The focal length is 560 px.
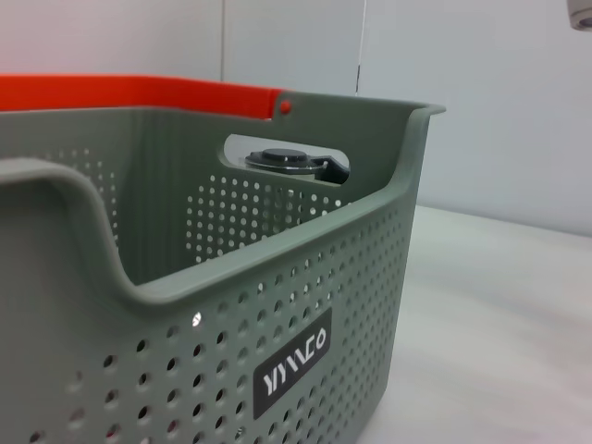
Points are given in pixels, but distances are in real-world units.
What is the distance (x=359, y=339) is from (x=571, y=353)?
26.6cm

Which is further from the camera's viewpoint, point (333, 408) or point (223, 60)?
point (223, 60)

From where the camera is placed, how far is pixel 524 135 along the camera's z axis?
0.811 metres

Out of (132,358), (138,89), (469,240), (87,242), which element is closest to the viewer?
(87,242)

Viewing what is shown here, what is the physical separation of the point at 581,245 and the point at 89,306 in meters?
0.751

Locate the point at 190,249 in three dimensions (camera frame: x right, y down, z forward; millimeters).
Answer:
(-84, 20, 471)

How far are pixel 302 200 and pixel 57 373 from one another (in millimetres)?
298

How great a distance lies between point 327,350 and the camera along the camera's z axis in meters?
0.246

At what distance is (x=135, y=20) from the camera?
0.488 m

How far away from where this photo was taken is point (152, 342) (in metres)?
0.151

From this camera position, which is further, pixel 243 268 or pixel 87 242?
pixel 243 268

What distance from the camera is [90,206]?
0.117 meters

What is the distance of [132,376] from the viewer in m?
0.148

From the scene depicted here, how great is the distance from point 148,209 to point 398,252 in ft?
0.748

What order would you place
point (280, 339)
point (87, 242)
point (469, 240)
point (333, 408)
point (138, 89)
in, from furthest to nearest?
point (469, 240), point (138, 89), point (333, 408), point (280, 339), point (87, 242)

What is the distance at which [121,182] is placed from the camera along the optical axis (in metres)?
0.446

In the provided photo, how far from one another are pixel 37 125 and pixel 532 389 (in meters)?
0.389

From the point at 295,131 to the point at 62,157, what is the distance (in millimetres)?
166

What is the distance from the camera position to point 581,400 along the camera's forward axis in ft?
1.300

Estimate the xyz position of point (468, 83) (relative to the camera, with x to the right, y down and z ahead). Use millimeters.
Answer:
(263, -210, 838)

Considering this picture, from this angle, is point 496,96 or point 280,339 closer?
point 280,339

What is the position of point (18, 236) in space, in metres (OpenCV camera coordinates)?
(-0.053, 0.002, 0.110)

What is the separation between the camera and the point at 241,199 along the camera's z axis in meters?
0.442
